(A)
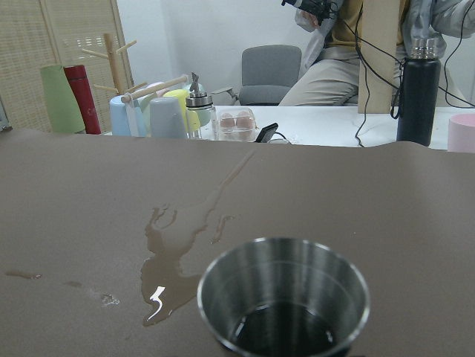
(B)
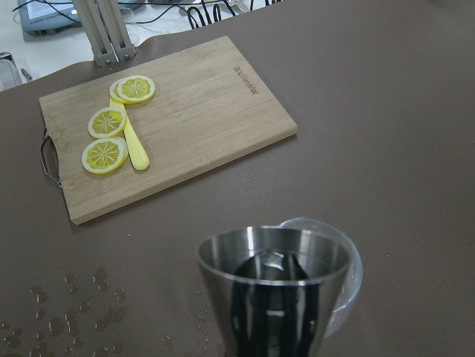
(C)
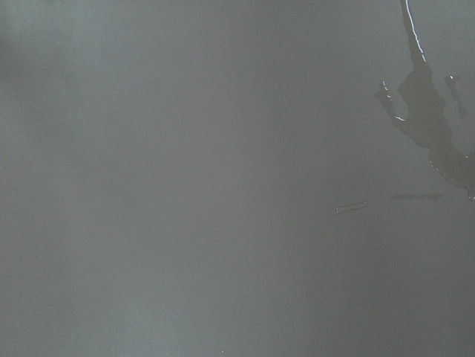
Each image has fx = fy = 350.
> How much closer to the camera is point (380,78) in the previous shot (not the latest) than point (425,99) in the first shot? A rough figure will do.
151 mm.
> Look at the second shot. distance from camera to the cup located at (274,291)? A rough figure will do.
214 mm.
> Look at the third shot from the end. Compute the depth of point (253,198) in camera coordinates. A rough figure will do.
395 mm.
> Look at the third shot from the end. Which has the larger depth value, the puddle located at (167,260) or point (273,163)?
Point (273,163).
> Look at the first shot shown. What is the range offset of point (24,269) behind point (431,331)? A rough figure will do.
94 mm.
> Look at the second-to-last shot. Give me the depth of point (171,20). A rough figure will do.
824 mm.
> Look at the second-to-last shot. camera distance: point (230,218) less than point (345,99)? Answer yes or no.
Yes.
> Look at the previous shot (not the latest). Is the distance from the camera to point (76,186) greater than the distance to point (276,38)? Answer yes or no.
No.
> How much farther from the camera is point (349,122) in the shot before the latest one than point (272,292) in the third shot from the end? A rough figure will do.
328 mm.
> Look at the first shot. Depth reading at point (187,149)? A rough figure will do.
569 mm.
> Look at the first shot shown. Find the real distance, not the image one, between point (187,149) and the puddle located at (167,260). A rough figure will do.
294 mm.
